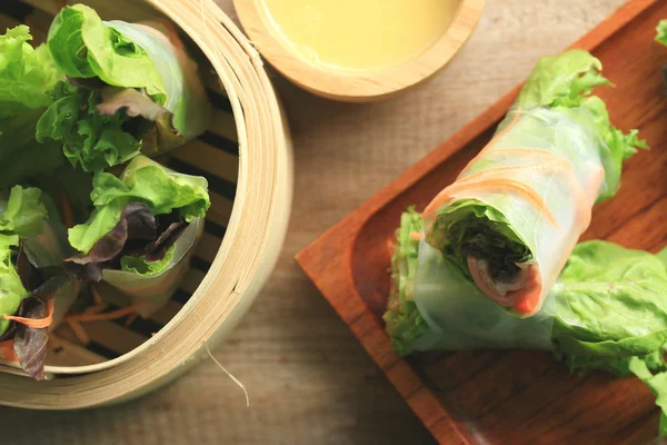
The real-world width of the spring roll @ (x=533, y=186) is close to 5 cm.
